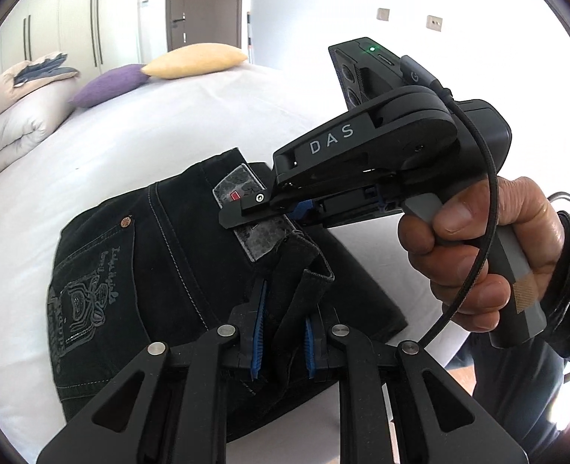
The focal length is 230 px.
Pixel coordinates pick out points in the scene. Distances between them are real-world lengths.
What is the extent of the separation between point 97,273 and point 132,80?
1034 millimetres

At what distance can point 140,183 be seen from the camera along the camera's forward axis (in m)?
0.275

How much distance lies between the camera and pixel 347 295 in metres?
0.154

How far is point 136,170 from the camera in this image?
11.68 inches

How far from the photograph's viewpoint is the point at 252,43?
2330 mm

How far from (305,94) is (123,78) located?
84.7cm

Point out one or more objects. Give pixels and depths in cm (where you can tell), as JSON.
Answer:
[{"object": "yellow cushion", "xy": [196, 59], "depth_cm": 71.1}, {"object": "folded duvet", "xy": [17, 109]}, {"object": "white bed", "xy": [158, 134], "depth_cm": 37.7}, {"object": "purple cushion", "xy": [106, 85]}]

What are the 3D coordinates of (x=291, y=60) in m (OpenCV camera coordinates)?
(0.063, -1.738, 1.920)

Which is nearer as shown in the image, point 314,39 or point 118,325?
point 118,325

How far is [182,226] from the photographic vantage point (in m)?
0.174

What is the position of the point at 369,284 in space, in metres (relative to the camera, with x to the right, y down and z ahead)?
(0.062, 0.038, 0.162)

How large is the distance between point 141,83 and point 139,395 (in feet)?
3.833

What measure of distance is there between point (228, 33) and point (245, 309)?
3.535 meters

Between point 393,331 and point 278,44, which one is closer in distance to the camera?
point 393,331

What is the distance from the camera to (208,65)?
73.9cm

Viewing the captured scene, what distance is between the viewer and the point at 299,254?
9.7 centimetres

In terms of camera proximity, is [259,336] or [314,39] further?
[314,39]

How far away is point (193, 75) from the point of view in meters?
0.757
